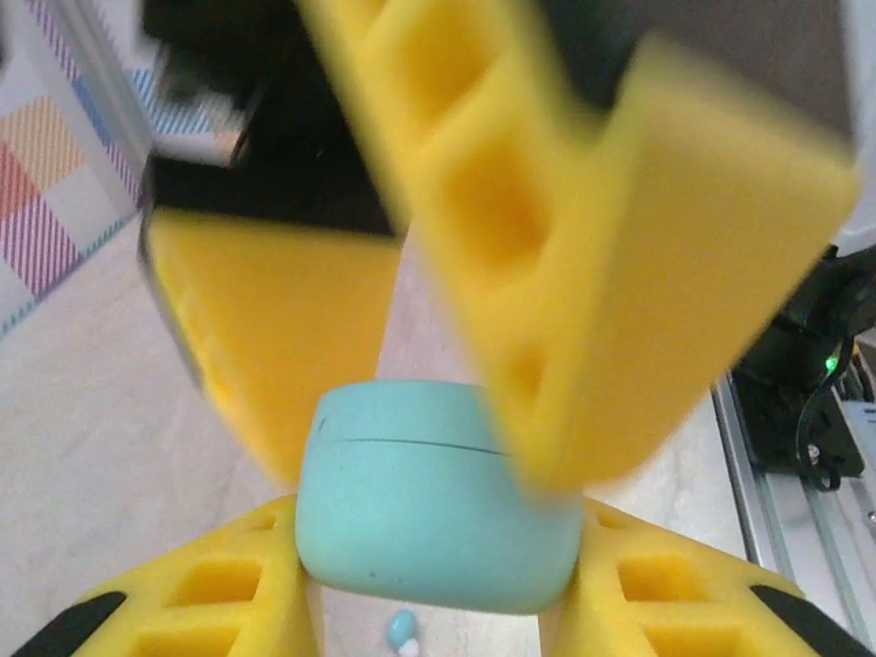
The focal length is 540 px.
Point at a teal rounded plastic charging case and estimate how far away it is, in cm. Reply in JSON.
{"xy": [423, 507], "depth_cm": 5.9}
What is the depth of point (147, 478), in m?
0.422
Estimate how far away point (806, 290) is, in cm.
33.3
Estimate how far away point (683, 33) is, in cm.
3.2
